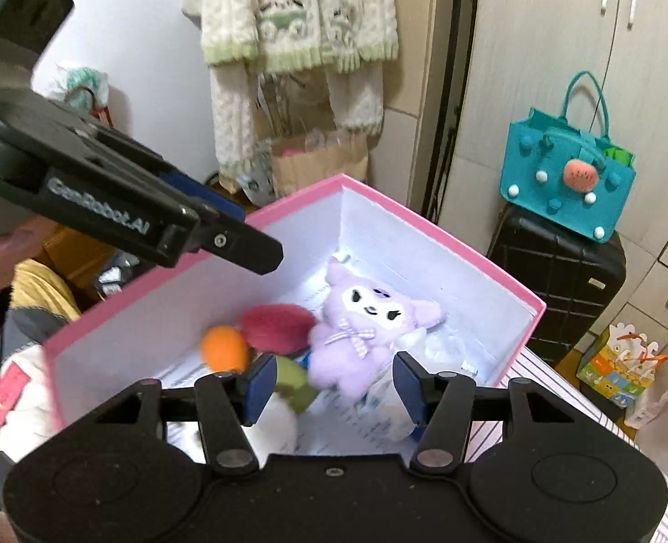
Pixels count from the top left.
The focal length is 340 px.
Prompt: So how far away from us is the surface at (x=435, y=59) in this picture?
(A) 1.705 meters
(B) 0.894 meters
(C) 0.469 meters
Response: (B) 0.894 meters

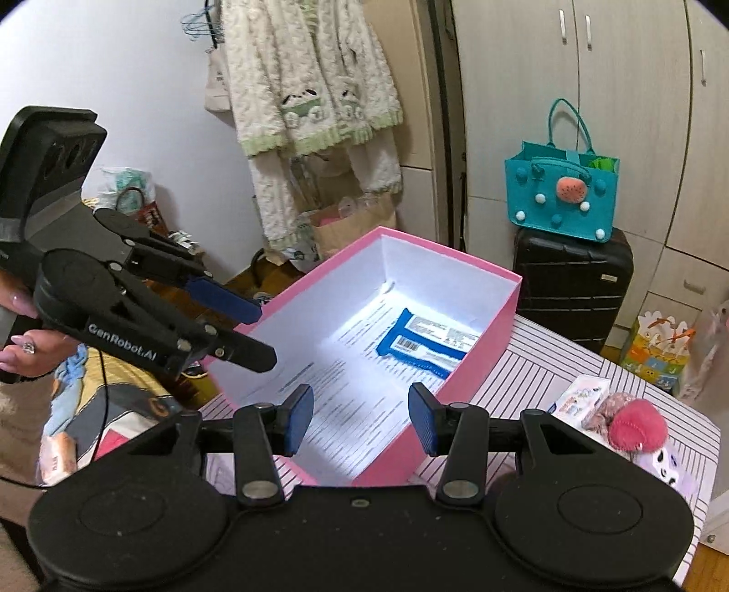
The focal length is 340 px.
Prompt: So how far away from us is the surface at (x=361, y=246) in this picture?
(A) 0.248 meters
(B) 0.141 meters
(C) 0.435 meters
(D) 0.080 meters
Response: (C) 0.435 meters

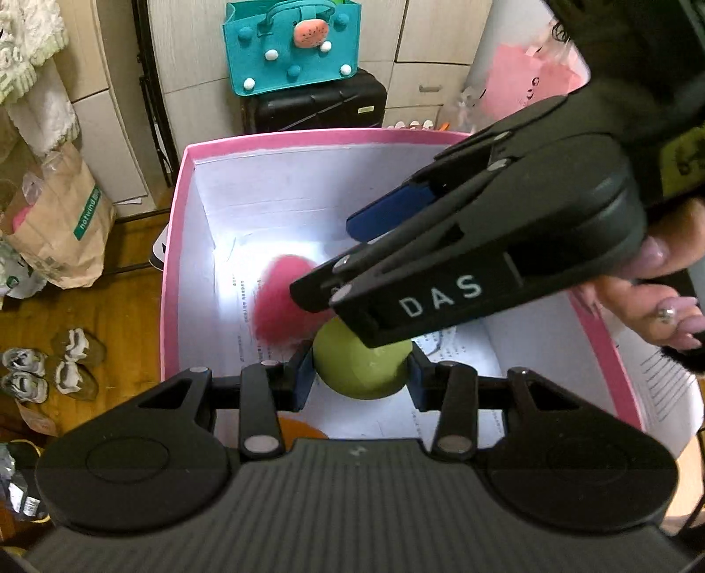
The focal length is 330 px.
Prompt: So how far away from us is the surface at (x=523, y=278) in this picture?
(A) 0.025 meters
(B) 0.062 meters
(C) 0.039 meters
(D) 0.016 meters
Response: (B) 0.062 meters

